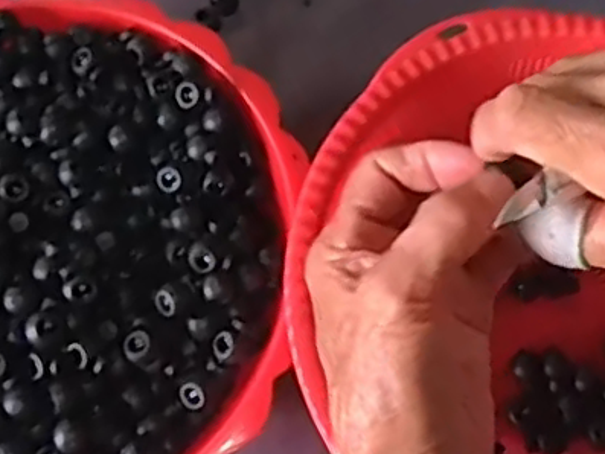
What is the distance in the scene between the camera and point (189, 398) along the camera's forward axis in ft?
1.21

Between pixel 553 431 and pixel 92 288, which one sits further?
pixel 553 431

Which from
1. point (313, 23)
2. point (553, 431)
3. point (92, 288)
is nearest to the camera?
point (92, 288)

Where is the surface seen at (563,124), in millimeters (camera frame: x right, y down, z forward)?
(71, -28, 231)

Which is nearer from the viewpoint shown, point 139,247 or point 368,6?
point 139,247

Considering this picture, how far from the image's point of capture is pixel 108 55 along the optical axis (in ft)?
1.32

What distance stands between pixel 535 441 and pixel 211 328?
16.0cm

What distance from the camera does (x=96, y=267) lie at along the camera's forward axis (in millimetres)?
371

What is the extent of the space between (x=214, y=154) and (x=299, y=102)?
0.334ft

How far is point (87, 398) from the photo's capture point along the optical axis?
36.7cm

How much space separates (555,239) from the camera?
260 millimetres

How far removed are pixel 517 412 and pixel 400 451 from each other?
164mm

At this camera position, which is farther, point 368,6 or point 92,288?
point 368,6

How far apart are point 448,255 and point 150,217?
17.8 cm

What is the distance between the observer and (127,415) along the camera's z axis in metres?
0.37

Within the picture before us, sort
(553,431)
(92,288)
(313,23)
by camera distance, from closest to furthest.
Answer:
(92,288), (553,431), (313,23)

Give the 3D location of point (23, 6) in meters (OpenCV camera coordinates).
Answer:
(-0.134, -0.106, 0.402)

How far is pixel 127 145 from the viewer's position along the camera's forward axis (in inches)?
15.30

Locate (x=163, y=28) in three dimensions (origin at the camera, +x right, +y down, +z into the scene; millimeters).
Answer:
(-66, -95, 400)

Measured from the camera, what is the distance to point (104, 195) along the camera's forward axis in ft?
1.27

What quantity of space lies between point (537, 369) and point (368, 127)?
0.476 feet

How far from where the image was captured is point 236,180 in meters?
0.39

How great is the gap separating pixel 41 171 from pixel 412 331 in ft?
0.68
